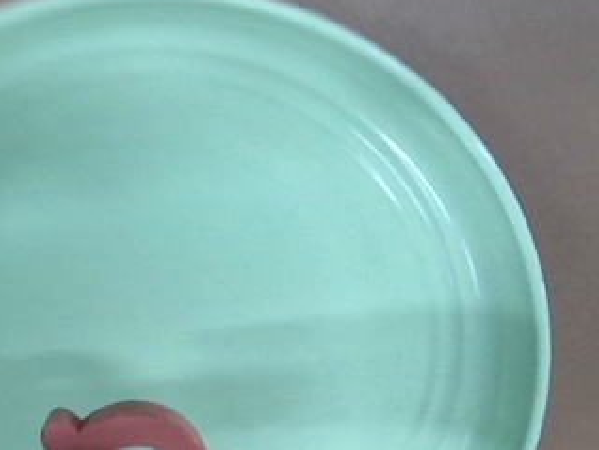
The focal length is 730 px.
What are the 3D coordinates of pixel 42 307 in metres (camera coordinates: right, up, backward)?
(-0.068, -0.022, -0.186)

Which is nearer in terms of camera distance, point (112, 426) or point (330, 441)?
point (112, 426)

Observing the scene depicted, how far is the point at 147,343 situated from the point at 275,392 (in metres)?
0.039

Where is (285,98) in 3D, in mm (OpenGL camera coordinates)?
(-4, 31, -182)

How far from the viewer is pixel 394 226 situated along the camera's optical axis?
0.197 m

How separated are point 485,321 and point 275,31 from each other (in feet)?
0.304

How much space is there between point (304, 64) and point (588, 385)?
128 millimetres

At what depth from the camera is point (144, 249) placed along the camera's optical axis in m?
0.188

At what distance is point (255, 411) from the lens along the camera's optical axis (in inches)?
8.06

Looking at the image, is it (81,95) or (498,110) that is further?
(498,110)

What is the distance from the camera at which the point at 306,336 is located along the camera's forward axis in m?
0.202

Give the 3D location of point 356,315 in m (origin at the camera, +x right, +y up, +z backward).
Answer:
(0.015, -0.025, -0.203)

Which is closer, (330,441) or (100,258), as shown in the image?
(100,258)

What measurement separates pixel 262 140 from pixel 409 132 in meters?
0.036

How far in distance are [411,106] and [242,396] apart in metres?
0.091

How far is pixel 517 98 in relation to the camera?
0.657 feet

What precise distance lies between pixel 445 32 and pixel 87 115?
0.304 ft

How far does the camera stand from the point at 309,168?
190mm

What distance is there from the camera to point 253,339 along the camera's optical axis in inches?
7.85

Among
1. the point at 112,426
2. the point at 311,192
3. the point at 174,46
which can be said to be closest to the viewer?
the point at 112,426

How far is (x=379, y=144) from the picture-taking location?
187 mm

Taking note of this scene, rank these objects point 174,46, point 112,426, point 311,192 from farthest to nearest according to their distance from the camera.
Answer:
point 311,192
point 174,46
point 112,426

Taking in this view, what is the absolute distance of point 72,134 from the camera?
176mm
